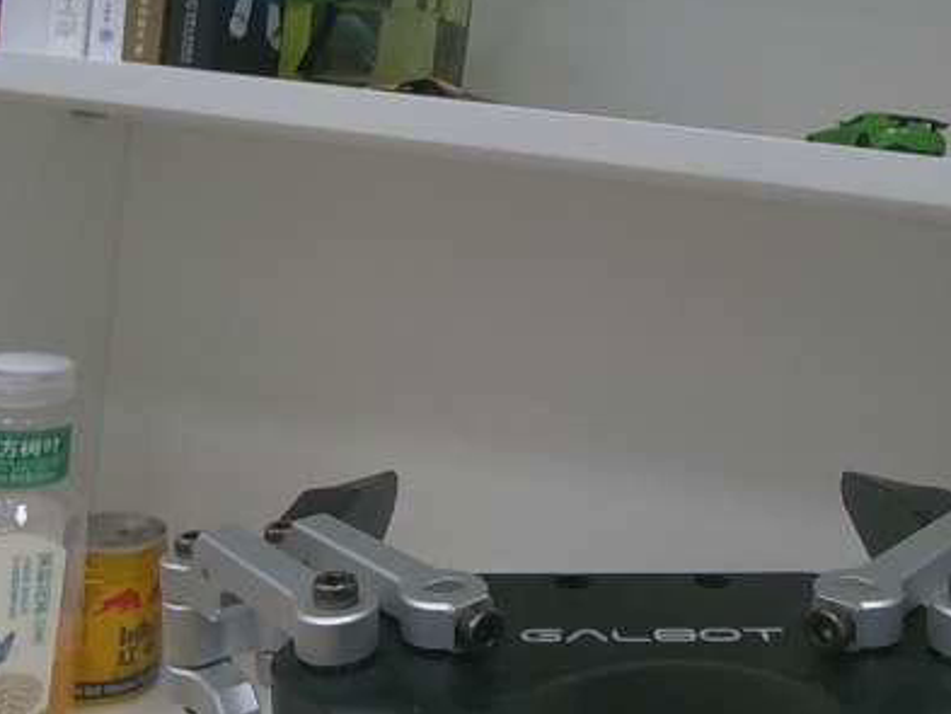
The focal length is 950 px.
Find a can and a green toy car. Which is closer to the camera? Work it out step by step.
Can: pixel (117, 603), depth ~ 52.4 cm
Green toy car: pixel (882, 129), depth ~ 42.0 cm
Depths: 42.0 < 52.4
Closer: green toy car
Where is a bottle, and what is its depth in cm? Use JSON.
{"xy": [1, 586], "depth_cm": 43.1}
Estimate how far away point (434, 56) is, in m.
0.495
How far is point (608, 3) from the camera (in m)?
0.605
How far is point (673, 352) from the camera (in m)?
0.609
